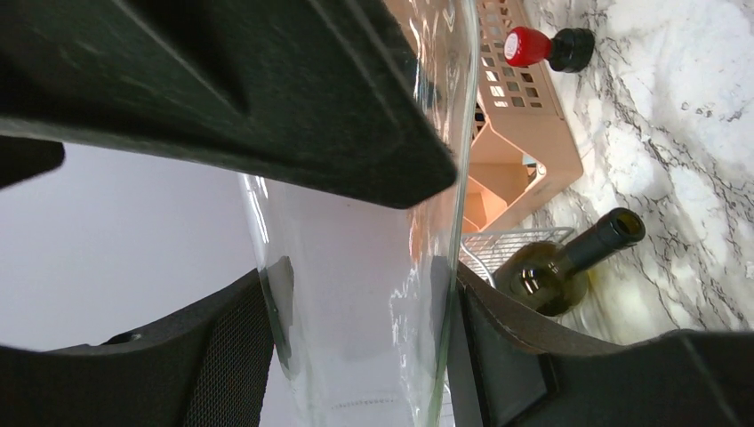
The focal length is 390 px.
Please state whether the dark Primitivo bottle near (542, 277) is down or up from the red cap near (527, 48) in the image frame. down
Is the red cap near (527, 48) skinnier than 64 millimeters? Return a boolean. true
